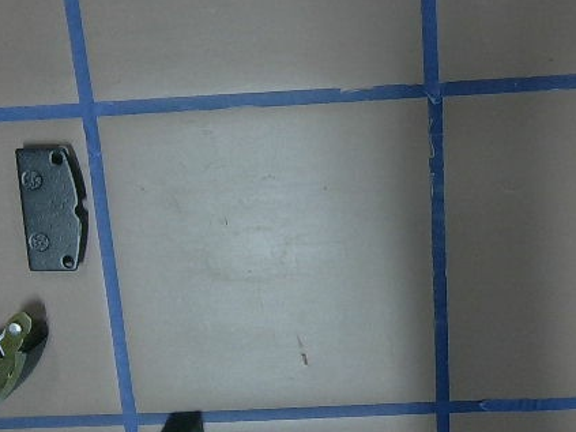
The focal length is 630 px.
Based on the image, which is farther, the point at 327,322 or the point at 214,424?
the point at 214,424

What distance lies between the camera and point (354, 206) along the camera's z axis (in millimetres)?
447

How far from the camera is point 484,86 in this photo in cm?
41.7

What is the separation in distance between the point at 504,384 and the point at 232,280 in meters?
0.218

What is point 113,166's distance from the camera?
460 millimetres

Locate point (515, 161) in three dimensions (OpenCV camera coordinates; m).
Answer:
(0.158, -0.038, 0.427)

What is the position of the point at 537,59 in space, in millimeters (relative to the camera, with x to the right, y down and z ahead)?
(167, -105, 409)

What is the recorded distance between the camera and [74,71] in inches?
17.59

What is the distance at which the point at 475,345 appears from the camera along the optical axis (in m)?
0.462

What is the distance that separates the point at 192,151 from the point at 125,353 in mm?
165

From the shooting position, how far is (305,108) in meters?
0.435

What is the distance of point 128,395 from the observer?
0.502m

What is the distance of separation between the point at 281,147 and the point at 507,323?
0.209m

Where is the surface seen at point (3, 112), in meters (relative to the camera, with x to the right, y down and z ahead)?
(-0.198, -0.073, 0.459)

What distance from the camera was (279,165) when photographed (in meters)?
0.446

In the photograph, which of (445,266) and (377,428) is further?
(377,428)

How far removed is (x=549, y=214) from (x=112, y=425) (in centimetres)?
36.7

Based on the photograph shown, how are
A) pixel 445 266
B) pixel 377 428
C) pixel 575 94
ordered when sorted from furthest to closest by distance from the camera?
pixel 377 428, pixel 445 266, pixel 575 94

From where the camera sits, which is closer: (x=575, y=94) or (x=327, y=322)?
(x=575, y=94)

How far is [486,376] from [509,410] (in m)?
0.034

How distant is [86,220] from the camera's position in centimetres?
47.0

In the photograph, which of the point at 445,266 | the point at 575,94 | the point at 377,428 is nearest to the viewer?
the point at 575,94

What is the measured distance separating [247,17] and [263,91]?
1.99 inches
